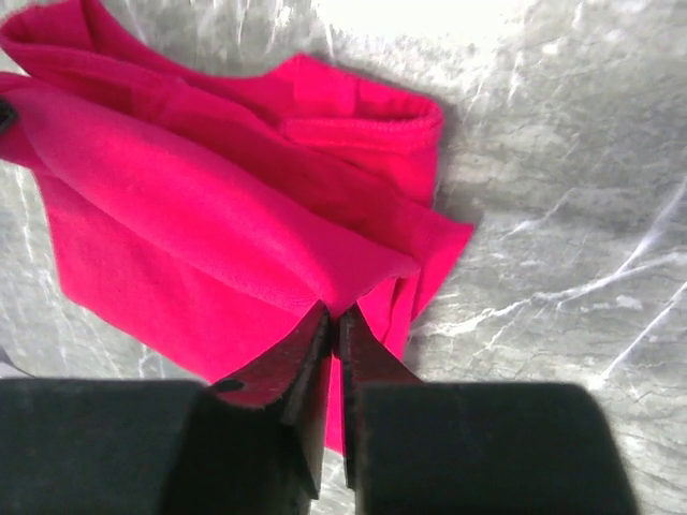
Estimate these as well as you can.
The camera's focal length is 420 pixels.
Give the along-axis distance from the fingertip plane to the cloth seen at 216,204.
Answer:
Around 39 mm
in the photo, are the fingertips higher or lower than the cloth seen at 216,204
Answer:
Lower
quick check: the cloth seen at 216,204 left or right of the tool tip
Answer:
Left
